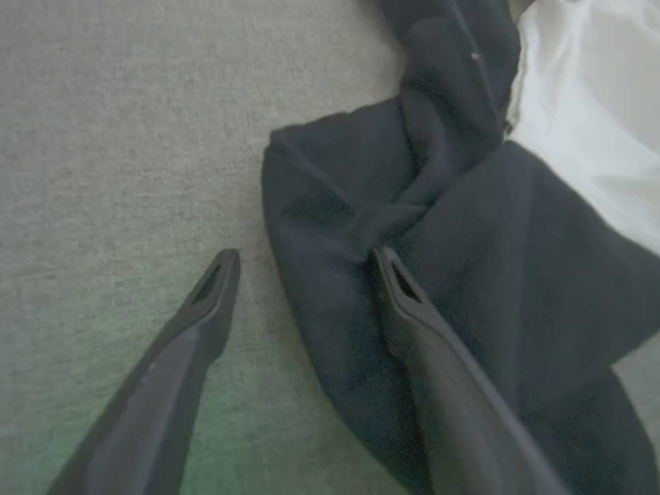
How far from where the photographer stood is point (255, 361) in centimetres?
10.2

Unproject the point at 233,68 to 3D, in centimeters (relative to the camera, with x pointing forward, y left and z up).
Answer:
(13.9, 4.2, 7.7)

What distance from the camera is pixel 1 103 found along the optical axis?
0.105 meters

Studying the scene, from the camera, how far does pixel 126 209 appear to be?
104mm

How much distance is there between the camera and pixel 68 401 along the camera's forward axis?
83mm

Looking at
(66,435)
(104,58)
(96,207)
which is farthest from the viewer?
(104,58)

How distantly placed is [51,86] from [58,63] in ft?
0.042

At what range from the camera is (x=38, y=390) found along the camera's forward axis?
8.2 centimetres

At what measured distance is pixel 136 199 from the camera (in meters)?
0.106

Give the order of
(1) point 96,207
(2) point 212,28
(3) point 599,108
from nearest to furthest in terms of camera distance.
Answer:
(1) point 96,207, (2) point 212,28, (3) point 599,108

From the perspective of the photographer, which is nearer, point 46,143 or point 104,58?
point 46,143

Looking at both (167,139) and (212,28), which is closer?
(167,139)

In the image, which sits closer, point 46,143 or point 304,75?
point 46,143

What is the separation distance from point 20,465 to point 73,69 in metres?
0.135

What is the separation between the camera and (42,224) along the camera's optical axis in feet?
0.311

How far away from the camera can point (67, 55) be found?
0.395 ft

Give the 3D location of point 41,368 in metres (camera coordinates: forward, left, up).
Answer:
(0.083, 0.078, -0.033)

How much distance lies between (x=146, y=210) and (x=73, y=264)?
27mm

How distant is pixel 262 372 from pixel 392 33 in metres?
0.170

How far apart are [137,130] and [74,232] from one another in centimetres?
4.4

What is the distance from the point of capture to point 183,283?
10.1 centimetres

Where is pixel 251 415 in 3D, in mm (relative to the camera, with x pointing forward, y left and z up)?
(97, 23, -48)
